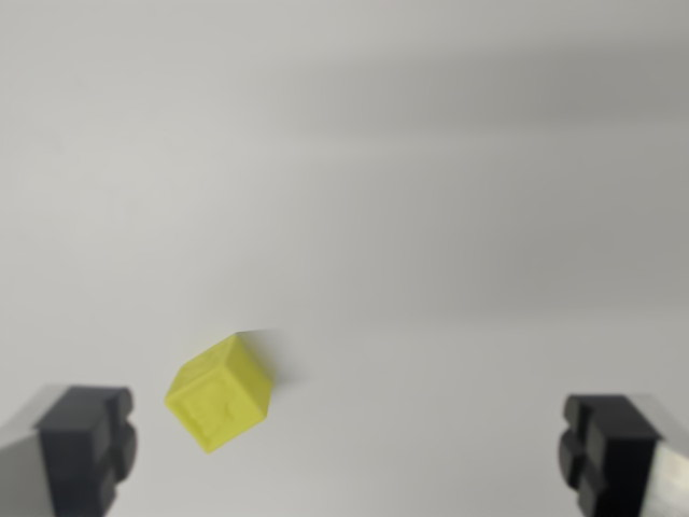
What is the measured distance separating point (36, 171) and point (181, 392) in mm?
193

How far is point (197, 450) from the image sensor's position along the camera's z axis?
0.47 meters

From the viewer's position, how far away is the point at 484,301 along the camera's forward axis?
44.0 centimetres

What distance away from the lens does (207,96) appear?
1.283ft

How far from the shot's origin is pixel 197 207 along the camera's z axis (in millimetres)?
412

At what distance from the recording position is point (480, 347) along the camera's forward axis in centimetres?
45.1

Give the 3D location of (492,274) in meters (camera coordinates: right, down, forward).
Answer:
(0.111, 0.011, 0.435)

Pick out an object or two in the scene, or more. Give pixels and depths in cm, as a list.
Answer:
- plain pale grey table [431,215]: 42.0 cm
- small yellow plastic cube [219,393]: 39.9 cm

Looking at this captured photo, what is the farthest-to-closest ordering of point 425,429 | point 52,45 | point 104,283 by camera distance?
point 425,429 → point 104,283 → point 52,45

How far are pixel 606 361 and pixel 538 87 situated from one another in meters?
0.23

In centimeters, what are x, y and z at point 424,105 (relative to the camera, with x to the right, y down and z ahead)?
(5.2, -11.3, 39.8)

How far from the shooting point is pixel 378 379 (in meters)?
0.46

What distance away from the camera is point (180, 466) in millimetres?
470

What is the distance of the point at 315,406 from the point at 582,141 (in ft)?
0.98

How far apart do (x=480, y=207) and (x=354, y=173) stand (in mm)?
100

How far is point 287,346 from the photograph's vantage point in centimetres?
44.4

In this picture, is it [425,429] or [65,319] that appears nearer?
[65,319]
